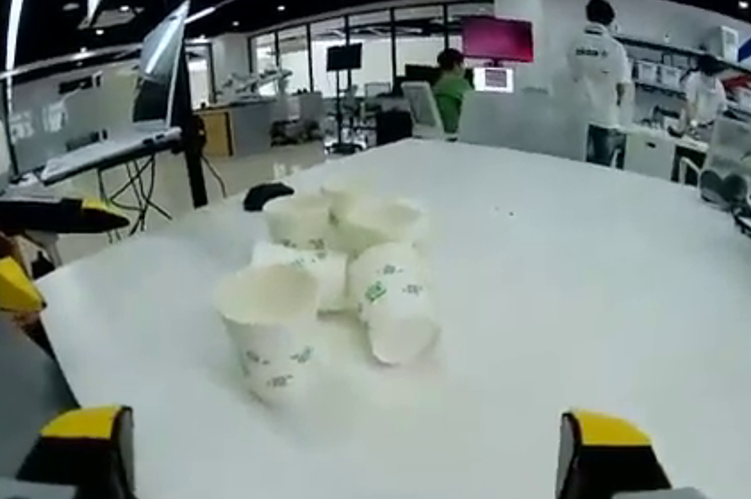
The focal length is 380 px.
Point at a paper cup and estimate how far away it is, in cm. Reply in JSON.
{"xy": [266, 303], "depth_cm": 25.6}
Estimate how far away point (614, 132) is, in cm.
185.2
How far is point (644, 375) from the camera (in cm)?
22.6
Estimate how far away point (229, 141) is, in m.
4.72
